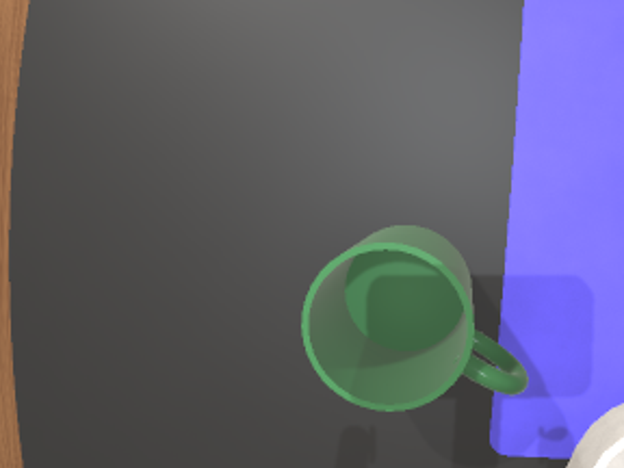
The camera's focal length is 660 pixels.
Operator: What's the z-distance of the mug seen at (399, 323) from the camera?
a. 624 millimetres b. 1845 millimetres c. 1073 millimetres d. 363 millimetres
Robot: d
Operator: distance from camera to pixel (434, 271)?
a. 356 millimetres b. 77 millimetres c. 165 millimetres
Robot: a
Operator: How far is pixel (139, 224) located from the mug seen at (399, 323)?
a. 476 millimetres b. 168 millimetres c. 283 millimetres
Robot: b
